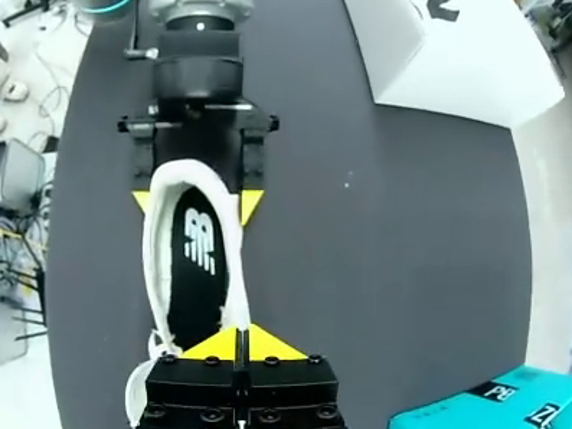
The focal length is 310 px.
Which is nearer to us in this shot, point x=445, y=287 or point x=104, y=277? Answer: Point x=104, y=277.
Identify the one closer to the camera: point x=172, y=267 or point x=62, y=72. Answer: Point x=172, y=267.
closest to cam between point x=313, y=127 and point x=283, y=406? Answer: Point x=283, y=406.
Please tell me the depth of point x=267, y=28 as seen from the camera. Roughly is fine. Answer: Approximately 37 cm.
